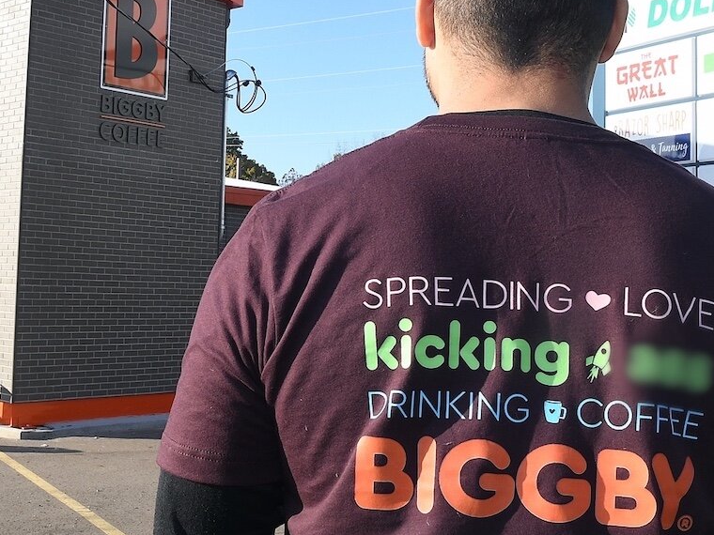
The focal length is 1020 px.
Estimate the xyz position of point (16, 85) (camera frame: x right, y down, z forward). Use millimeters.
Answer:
(-4185, -2231, 12149)

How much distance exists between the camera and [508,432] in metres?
1.35

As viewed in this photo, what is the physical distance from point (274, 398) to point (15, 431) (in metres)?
11.3

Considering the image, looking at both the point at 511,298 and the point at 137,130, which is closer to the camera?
the point at 511,298

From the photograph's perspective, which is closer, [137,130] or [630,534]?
[630,534]

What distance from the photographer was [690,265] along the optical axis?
1.41 m

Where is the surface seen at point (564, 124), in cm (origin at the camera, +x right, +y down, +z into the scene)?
(29, -20, 146)

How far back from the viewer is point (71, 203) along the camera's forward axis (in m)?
12.5

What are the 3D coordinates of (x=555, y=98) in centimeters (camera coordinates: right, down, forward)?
(29, -25, 151)

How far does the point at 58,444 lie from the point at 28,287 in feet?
6.34

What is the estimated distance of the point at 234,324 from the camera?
1.39 m

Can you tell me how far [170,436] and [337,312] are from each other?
1.07ft

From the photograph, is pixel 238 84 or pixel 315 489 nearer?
pixel 315 489

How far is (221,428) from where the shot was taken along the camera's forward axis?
1.43 metres

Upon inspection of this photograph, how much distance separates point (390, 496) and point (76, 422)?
12004 mm

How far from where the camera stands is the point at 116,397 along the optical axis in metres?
13.2

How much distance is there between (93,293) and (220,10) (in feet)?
14.9

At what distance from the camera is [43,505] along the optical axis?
8.57 metres

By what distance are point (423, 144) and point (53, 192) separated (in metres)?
11.6

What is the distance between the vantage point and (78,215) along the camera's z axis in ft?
41.4

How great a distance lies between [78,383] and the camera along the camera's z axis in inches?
500
